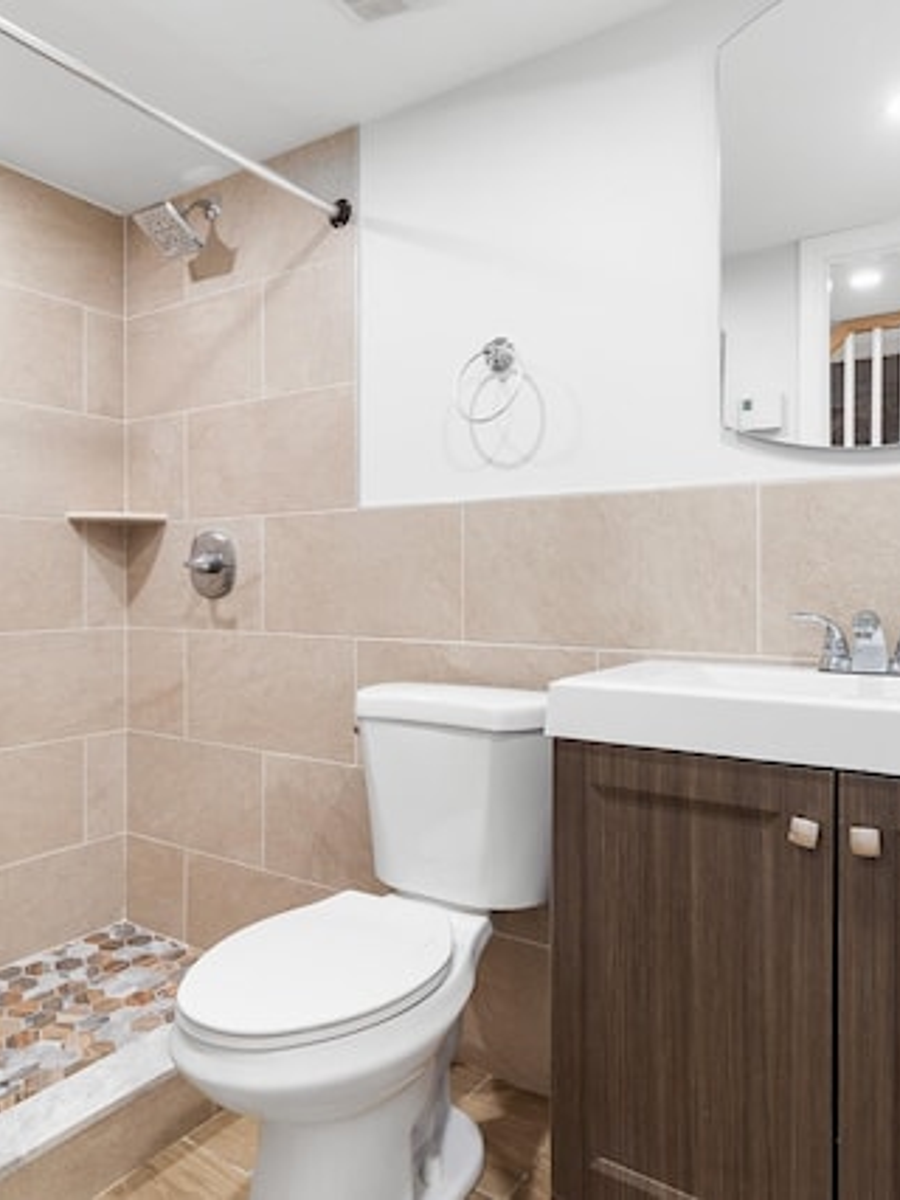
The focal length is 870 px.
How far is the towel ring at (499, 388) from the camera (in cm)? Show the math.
Opposite edges: (457, 411), (539, 386)
Actual size ≈ 18.5 cm
Size in pixels = √((539 - 457)² + (411 - 386)²) = 86 px
Depth = focal length × actual size / size in pixels = 870 × 18.5 / 86 = 187.2 cm
